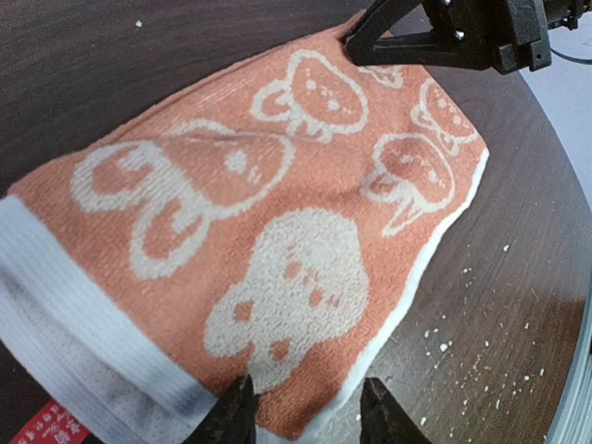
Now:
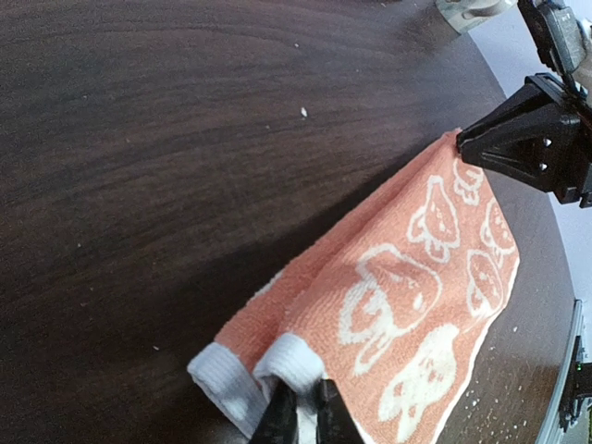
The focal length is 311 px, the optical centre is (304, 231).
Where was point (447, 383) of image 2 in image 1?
[352, 309]
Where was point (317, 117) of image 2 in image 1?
[154, 24]
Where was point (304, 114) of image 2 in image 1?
[139, 25]
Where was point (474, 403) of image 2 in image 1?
[444, 348]
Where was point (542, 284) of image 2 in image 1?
[544, 198]
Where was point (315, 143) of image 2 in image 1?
[146, 46]
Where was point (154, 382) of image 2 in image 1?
out of view
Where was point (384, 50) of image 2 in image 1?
out of view
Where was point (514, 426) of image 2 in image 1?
[525, 377]
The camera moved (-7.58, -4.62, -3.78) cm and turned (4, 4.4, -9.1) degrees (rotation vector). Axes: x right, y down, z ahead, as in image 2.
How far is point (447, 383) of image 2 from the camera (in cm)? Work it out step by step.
Same point in image 1: (352, 309)
Lens distortion: too large to triangulate
Estimated depth ≈ 14.9 cm
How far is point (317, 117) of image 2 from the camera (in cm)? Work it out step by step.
Same point in image 1: (154, 24)
Lens distortion: too large to triangulate
Estimated depth ≈ 16.2 cm
